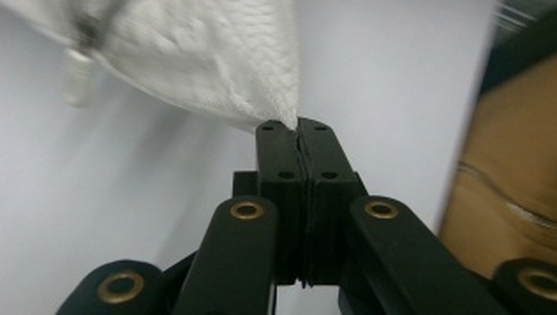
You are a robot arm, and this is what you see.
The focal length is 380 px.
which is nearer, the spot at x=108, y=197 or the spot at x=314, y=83 spot at x=108, y=197
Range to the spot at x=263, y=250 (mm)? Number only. 66
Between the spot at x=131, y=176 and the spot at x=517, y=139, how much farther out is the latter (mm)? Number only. 71
